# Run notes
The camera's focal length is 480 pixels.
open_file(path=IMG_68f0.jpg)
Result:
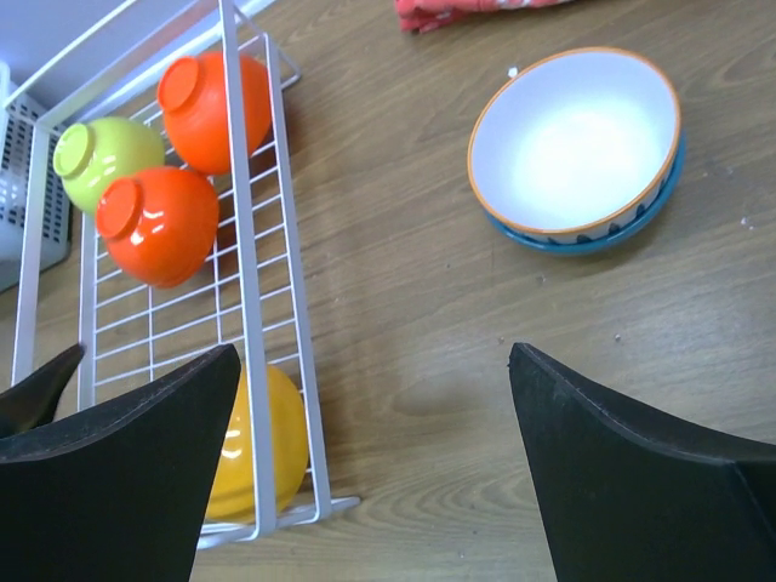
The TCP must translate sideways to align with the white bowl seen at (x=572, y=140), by 11.0 centimeters to the right.
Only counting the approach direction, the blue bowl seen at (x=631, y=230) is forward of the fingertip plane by 10.8 centimeters.
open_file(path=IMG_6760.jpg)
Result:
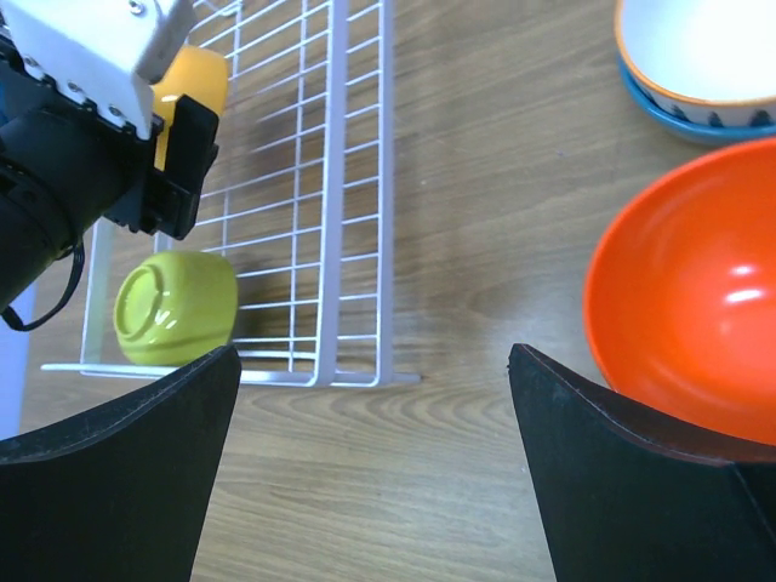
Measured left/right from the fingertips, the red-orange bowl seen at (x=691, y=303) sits 13.1 centimeters to the right.
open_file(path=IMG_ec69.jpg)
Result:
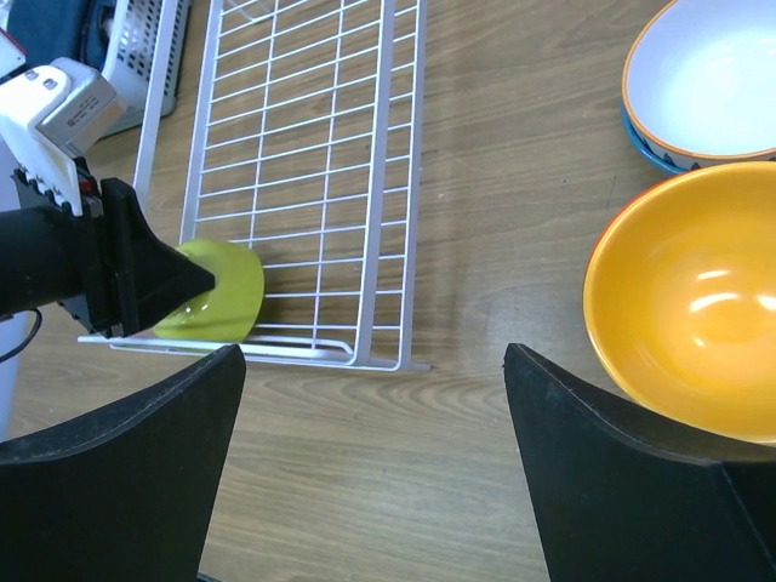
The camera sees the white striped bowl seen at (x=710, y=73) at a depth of 26.8 centimeters.
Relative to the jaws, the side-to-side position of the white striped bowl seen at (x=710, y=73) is 18.9 centimeters to the right.
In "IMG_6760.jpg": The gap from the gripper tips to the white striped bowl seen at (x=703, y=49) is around 20.5 centimeters.
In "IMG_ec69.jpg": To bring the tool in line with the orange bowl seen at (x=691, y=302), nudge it right.
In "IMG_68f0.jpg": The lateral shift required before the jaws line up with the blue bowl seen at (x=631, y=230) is 13.6 centimeters to the right.
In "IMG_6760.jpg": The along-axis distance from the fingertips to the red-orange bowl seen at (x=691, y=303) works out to 4.1 centimeters.
